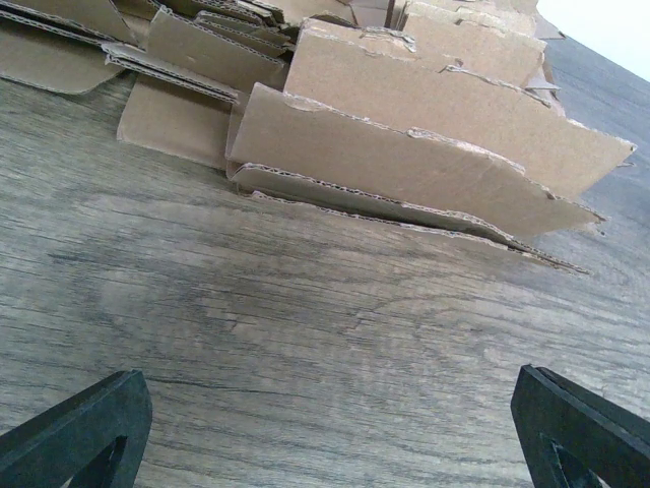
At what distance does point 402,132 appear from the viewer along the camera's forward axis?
149 millimetres

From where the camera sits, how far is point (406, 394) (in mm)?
193

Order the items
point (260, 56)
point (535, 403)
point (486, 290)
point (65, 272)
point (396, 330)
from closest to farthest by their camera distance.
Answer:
point (535, 403)
point (65, 272)
point (260, 56)
point (396, 330)
point (486, 290)

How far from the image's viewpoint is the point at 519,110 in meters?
0.173

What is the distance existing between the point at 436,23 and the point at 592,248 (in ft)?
0.716

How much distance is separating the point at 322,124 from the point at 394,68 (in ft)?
0.118

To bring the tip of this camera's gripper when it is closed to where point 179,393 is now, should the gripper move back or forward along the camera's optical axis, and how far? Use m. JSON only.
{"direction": "forward", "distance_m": 0.060}

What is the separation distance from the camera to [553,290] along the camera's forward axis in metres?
0.266

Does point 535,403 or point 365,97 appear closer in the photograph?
point 535,403

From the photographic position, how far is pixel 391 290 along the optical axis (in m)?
0.216

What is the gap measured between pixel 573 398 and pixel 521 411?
0.066 ft

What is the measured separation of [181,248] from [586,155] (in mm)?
202

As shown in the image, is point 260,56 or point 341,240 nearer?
point 260,56

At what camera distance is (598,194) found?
342 mm

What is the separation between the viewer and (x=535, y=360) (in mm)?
234

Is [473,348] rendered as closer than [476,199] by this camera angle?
No

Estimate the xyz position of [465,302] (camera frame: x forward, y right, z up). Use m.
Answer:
(0.232, 0.080, -0.032)

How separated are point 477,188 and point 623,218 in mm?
247

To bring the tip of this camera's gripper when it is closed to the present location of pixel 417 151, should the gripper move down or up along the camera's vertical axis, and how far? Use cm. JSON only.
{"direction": "up", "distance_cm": 7.3}

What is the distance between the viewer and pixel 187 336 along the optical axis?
16.6cm

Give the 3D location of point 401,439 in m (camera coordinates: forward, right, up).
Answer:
(0.182, 0.033, -0.088)

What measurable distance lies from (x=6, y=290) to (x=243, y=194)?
0.338 feet

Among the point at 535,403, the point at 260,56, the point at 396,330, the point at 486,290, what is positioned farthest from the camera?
the point at 486,290

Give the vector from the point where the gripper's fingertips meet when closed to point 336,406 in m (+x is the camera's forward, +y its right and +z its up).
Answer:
(0.082, 0.003, -0.036)

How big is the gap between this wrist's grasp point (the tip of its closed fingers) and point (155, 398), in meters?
0.091

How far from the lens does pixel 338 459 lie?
0.552 ft

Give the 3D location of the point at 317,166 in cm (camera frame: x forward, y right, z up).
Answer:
(17.3, -0.5, 3.5)
